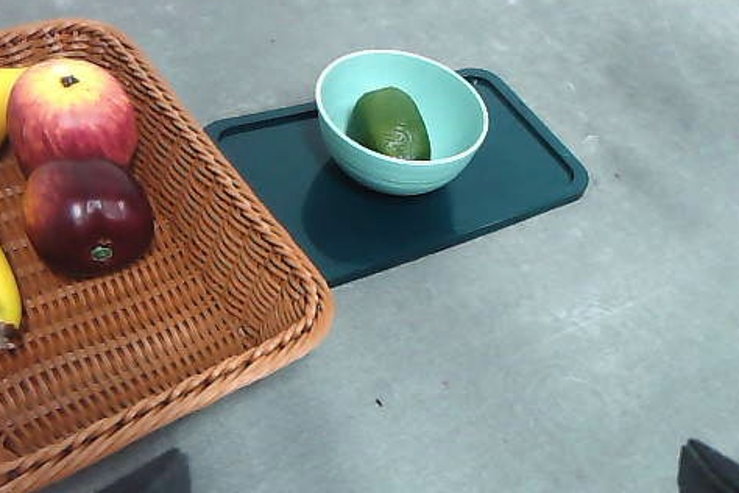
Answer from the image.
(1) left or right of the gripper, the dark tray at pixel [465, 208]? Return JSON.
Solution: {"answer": "right"}
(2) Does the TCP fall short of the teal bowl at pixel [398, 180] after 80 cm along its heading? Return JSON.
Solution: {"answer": false}
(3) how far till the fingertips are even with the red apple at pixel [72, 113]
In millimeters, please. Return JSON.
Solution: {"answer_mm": 295}
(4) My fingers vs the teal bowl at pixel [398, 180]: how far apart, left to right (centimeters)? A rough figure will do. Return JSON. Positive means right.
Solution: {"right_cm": -3}
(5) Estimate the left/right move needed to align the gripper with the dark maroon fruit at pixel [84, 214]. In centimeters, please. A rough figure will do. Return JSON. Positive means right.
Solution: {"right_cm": -18}
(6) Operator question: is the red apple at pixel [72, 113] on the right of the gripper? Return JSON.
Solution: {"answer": false}
